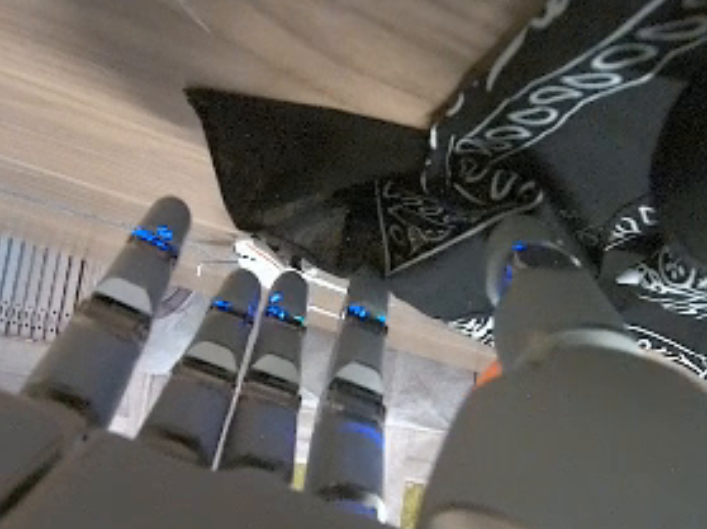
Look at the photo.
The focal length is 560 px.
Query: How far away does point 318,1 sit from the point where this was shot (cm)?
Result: 12.3 cm
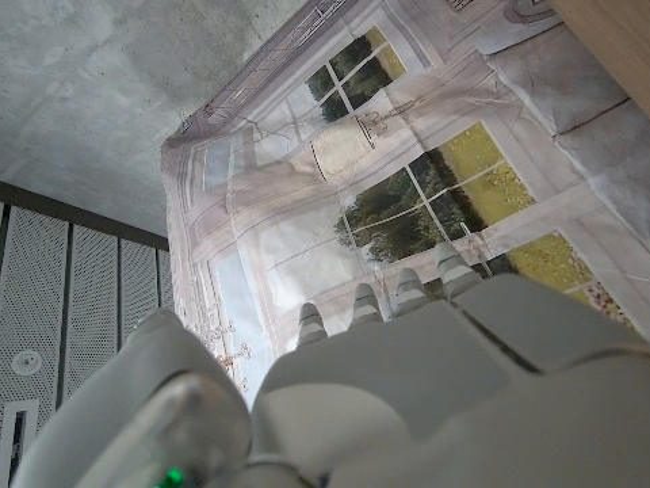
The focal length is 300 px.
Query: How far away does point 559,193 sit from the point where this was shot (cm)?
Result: 41.8 cm
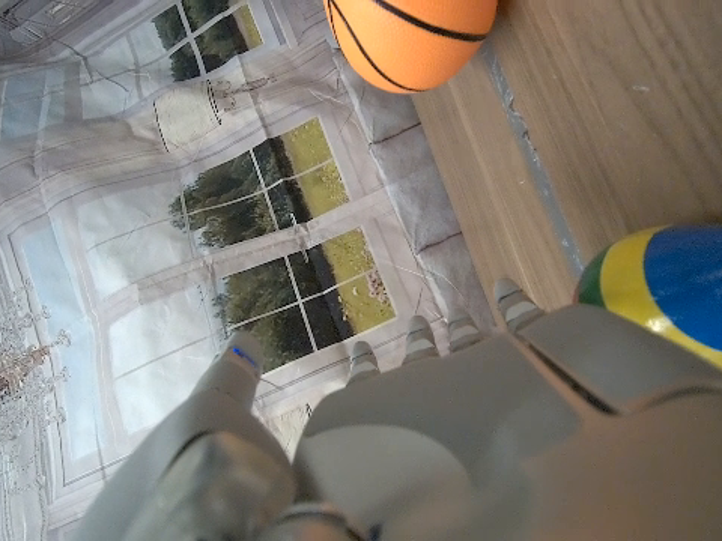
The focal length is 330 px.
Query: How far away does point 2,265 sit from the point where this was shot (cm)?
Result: 58.0 cm
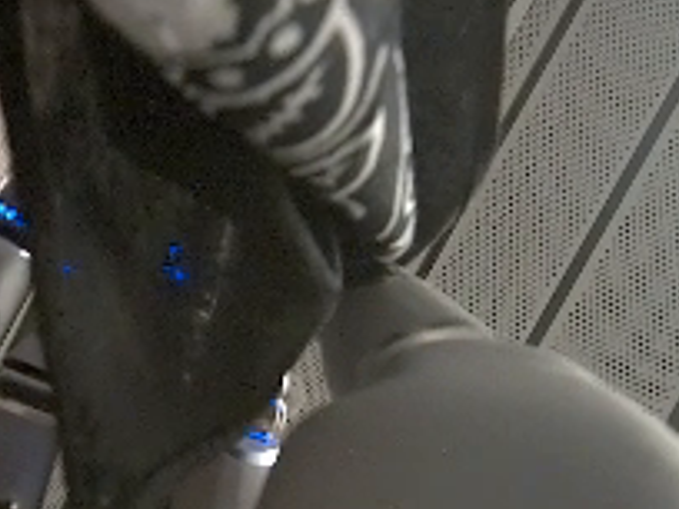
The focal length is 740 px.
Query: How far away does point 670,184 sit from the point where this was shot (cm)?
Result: 116.7 cm
